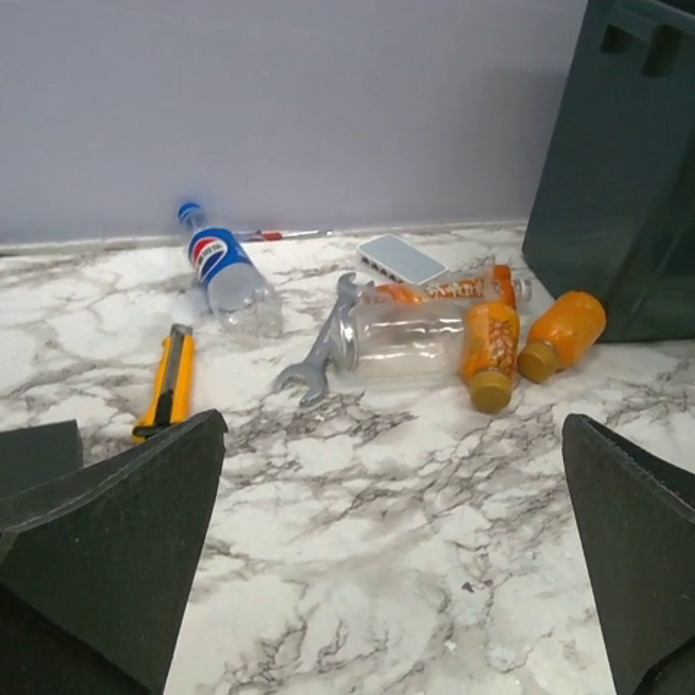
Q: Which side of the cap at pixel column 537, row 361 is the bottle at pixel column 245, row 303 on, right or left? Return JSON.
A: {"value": "left"}
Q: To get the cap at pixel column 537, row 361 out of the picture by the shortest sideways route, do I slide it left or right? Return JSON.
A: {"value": "right"}
